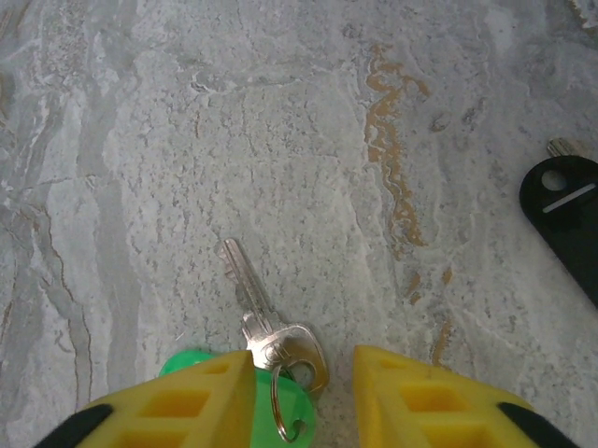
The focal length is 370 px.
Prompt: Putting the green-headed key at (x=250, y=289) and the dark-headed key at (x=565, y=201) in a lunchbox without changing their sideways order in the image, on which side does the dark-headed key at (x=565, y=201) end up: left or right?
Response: right

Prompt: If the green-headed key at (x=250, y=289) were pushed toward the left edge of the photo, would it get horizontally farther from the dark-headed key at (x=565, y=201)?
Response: yes

